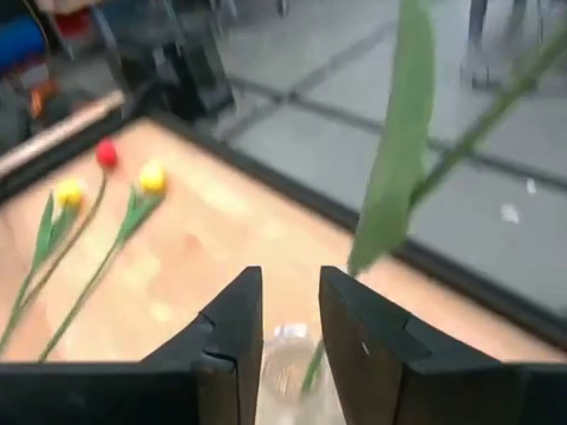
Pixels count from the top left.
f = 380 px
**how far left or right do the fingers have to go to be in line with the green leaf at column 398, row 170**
About 0.039 m right, I think.

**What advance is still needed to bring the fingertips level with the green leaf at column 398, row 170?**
0.036 m or so.

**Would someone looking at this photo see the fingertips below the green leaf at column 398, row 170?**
Yes.

